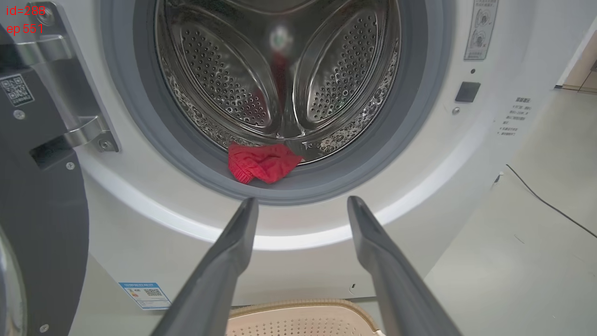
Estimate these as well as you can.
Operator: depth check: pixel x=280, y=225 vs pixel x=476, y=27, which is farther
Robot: The farther one is pixel x=280, y=225.
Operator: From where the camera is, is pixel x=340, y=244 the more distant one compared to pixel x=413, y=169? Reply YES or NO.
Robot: YES.
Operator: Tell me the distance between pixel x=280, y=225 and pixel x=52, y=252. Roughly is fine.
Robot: 9 inches or so.
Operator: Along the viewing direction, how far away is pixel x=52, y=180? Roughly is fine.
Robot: Pixel x=52, y=180 sits about 7 inches away.
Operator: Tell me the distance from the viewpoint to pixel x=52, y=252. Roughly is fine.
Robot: Close to 7 inches.
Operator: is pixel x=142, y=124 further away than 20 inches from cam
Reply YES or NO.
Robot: NO.
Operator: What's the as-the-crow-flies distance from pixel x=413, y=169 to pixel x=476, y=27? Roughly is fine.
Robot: Just about 6 inches.
